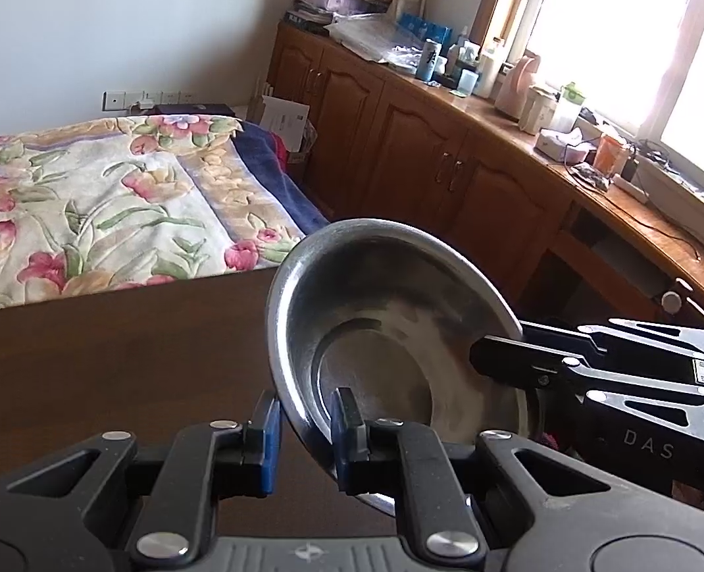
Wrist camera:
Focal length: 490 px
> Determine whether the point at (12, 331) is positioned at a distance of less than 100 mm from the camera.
Nope
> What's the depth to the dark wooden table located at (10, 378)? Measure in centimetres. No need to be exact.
Around 29 cm
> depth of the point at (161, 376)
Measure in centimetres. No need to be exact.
Around 35 cm
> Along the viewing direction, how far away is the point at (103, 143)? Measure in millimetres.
Around 1124 mm
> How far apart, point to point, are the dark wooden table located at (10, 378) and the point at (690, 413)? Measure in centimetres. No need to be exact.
Around 41 cm
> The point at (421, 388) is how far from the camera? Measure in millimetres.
Around 225 mm
